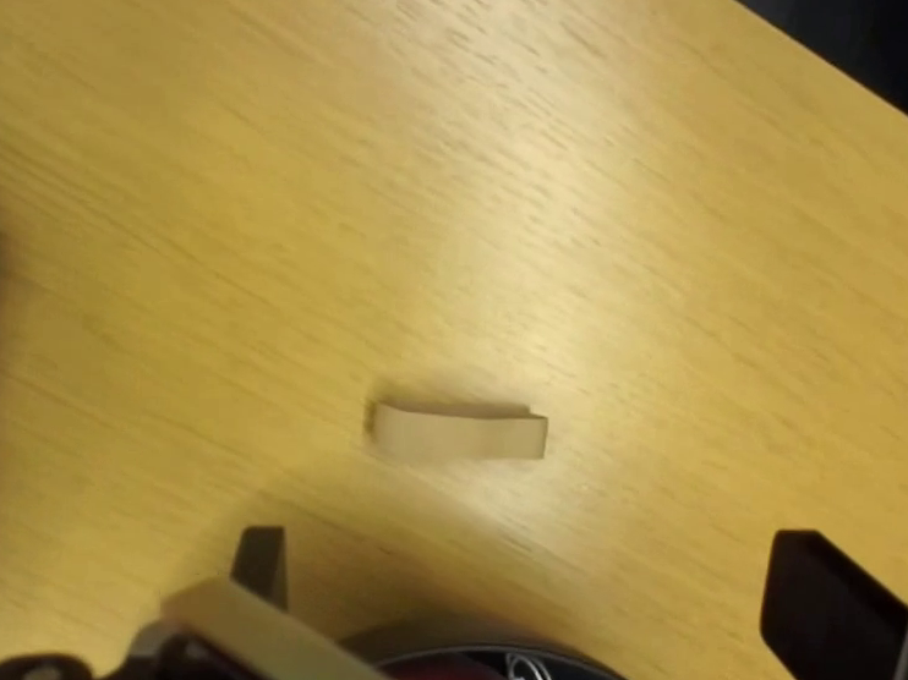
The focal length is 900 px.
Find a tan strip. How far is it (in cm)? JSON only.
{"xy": [419, 436], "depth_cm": 27.9}
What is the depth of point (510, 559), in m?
0.306
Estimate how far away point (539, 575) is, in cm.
30.9
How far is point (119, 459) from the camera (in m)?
0.283
